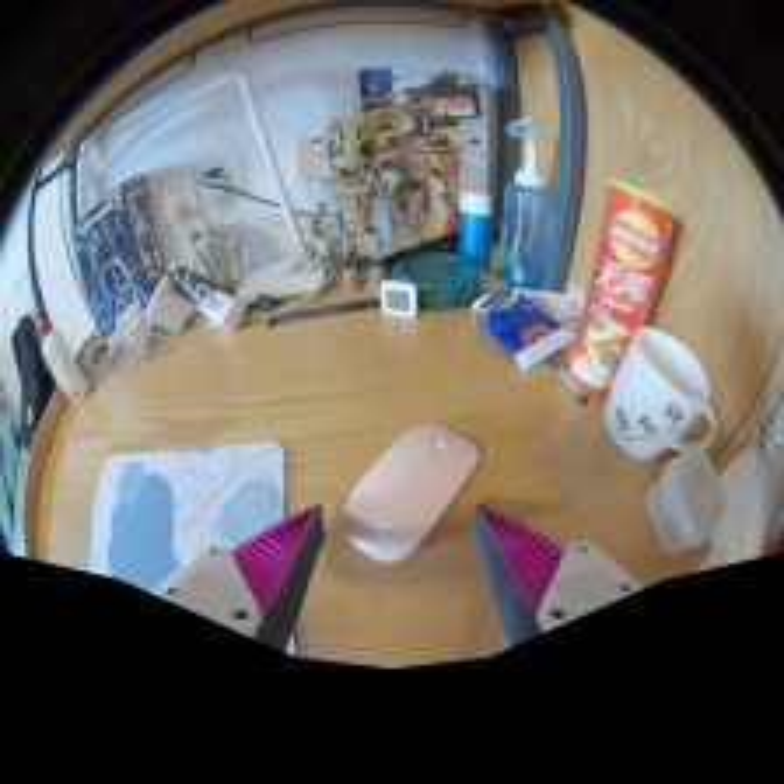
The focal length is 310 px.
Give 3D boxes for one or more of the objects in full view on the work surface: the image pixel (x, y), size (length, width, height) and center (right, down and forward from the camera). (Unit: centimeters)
- pink computer mouse: [393, 505], [11.1, 5.8, 1.9], [1.4, 7.0, 21.2] cm

